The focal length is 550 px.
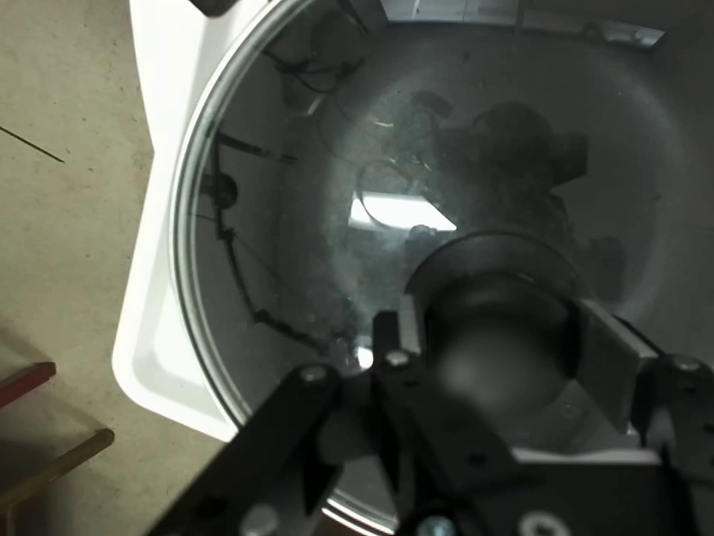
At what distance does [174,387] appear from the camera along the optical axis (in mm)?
374

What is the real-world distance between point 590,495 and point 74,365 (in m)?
1.518

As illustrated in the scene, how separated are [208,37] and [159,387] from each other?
22.1 cm

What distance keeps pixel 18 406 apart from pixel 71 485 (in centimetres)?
25.6

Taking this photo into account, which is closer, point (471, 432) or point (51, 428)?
point (471, 432)

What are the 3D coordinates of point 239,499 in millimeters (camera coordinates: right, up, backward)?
(-18, -36, -86)

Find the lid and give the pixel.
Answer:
[512,164]

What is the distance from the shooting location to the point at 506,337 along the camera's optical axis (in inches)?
5.89

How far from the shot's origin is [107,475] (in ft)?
4.900

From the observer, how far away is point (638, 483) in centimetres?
8.8

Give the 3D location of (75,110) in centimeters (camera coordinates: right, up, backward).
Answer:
(-58.9, 33.1, -119.2)

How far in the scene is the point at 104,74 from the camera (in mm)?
1153

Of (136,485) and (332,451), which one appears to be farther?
(136,485)

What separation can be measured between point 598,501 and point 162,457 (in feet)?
4.985

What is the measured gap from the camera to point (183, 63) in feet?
1.011

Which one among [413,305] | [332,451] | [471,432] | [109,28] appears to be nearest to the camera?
[471,432]

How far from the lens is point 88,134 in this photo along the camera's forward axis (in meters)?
1.201

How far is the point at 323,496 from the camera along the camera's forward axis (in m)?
0.116
